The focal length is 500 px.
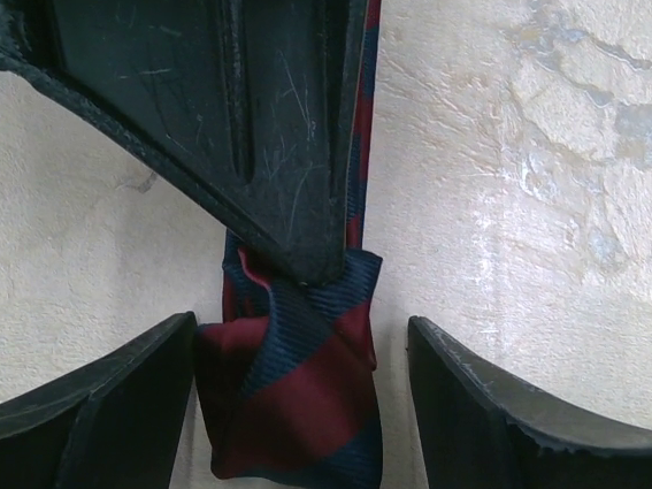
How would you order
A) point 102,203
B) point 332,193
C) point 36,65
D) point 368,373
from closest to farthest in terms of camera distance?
point 36,65 < point 332,193 < point 368,373 < point 102,203

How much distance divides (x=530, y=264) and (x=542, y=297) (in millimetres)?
11

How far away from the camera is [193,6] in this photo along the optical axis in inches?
3.57

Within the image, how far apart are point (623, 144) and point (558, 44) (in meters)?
0.043

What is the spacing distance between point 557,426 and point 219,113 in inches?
3.20

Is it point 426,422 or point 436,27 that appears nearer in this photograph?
point 426,422

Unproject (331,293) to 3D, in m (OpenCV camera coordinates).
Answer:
(0.001, 0.013, 0.128)

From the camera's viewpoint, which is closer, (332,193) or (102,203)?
(332,193)

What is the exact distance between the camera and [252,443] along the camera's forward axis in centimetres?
12.5

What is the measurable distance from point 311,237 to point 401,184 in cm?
5.9

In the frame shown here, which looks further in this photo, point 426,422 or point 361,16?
point 426,422

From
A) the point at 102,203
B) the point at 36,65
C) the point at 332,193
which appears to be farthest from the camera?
the point at 102,203

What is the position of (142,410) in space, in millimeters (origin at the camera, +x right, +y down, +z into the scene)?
(-39, 35, 104)

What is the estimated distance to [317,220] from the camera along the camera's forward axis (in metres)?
0.117

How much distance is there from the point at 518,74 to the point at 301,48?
0.108 meters

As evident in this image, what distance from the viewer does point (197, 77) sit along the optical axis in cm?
9.6

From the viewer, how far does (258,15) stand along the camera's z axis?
0.094 m

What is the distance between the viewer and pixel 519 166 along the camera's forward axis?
0.169m

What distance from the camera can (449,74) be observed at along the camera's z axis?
6.88 inches

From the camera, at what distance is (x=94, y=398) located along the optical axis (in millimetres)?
84

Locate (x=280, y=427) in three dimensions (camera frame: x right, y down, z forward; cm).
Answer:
(-1.1, 4.5, 12.3)

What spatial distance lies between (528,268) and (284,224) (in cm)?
9.0

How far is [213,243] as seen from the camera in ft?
0.525
